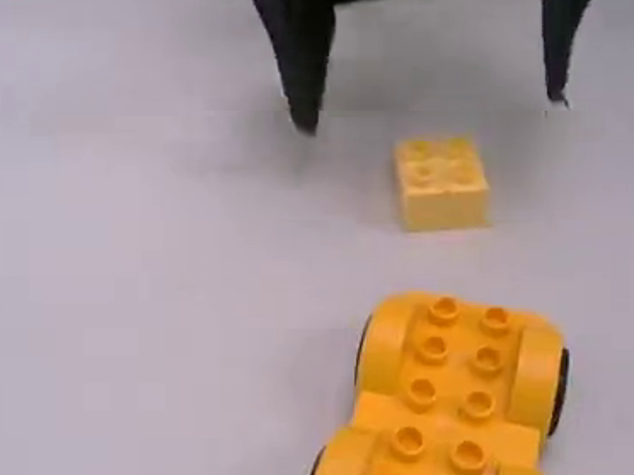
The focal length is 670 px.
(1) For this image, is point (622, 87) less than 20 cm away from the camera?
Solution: No
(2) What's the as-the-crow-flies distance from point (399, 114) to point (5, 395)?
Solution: 21.1 cm
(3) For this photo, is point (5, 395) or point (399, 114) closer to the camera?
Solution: Point (5, 395)
